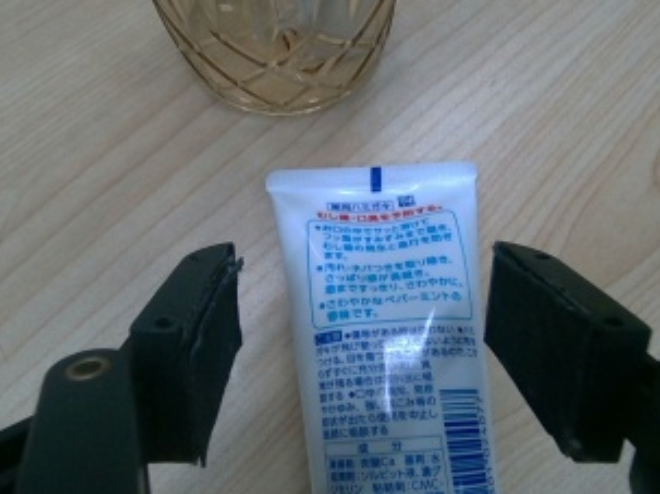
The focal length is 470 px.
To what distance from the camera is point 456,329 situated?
11.5 centimetres

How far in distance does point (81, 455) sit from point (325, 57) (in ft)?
0.362

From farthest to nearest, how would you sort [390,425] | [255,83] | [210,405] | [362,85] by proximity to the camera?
1. [362,85]
2. [255,83]
3. [390,425]
4. [210,405]

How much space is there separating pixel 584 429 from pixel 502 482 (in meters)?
0.065

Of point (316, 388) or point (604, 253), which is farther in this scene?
point (604, 253)

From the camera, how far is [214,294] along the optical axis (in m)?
0.084

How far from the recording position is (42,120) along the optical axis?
0.497ft

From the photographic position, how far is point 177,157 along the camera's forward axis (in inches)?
5.87

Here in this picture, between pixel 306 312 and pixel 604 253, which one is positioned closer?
pixel 306 312

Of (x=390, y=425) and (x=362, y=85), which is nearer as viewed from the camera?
(x=390, y=425)

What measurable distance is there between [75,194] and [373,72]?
0.340ft

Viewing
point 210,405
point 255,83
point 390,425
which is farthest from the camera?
point 255,83

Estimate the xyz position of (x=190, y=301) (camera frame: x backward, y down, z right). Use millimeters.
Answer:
(-76, 9, -23)

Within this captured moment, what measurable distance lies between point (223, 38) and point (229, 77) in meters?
0.018

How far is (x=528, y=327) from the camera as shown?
8.7 centimetres

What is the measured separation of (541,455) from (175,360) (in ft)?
0.360

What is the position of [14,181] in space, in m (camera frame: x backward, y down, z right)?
(-0.147, -0.021, -0.102)

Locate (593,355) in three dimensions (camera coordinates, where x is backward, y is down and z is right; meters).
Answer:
(-0.071, 0.016, 0.039)

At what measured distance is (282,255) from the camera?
0.437 ft

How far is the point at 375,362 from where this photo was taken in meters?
0.110

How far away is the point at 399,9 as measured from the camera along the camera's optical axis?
0.531 feet

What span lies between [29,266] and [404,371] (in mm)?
116

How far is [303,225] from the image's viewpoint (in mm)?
131
